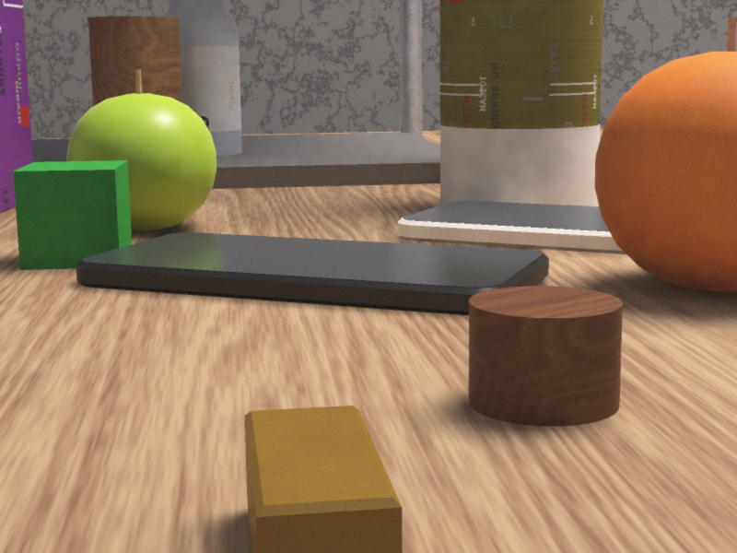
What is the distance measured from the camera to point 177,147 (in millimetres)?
472

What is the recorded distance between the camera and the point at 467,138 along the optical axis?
528 mm

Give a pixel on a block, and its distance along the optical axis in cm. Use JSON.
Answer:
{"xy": [318, 484], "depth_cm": 15.5}

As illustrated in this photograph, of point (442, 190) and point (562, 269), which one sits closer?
point (562, 269)

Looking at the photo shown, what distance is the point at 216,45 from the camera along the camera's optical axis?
2.328ft

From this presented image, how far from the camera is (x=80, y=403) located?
0.252 metres

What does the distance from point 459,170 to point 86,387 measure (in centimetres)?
30.1

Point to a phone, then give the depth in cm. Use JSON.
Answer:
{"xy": [314, 270], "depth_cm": 35.8}

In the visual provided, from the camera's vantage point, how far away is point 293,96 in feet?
13.754

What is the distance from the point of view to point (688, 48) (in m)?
3.634

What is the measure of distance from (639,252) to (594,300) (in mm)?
110

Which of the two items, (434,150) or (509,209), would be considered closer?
(509,209)

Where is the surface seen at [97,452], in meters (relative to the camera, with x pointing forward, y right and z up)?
(0.221, -0.052, -0.034)

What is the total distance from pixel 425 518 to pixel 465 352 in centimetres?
10.6

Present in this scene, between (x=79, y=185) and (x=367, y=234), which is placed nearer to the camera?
(x=79, y=185)

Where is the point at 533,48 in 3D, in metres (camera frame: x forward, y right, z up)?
(0.509, 0.073, 0.101)

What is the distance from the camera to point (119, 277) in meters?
0.371

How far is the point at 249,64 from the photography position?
423.8 cm

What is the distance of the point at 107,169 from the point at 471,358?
0.679 ft
